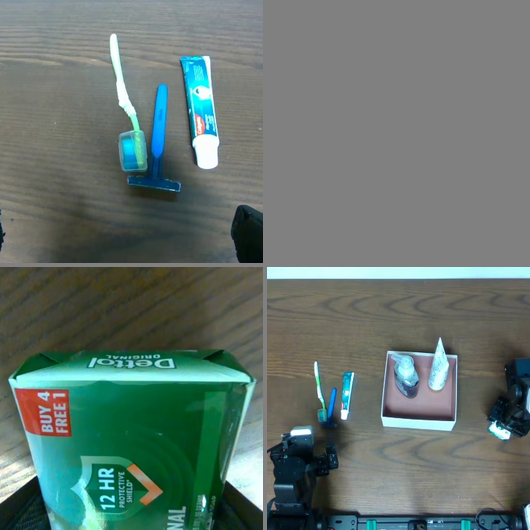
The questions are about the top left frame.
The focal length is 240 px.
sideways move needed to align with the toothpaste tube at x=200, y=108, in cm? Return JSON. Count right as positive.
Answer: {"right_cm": 8.1}
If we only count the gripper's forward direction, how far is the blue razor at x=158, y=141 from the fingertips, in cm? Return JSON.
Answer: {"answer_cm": 11.9}
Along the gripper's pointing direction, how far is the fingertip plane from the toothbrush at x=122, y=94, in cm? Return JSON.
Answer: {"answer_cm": 17.9}
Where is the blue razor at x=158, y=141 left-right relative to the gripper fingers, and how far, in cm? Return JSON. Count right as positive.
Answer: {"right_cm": 4.2}
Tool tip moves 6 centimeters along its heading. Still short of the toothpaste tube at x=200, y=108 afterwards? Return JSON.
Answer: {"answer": true}
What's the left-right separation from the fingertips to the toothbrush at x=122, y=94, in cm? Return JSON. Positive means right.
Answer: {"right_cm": 1.2}
